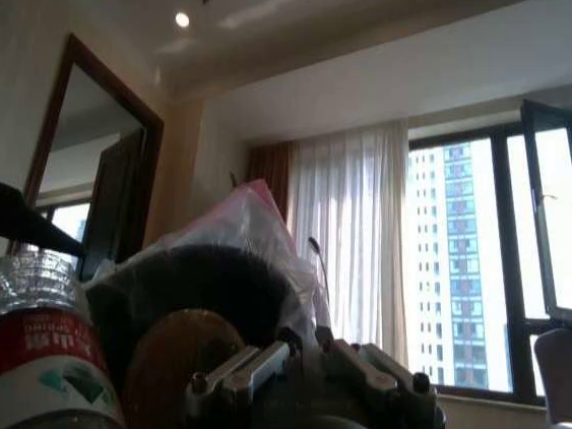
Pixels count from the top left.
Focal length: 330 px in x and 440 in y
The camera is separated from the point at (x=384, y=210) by 3.1m.
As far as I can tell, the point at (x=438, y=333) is 2.8m from the camera.
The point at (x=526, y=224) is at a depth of 2.8m.
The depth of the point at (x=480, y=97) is 2.8m.
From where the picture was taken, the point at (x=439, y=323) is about 2.8m away.
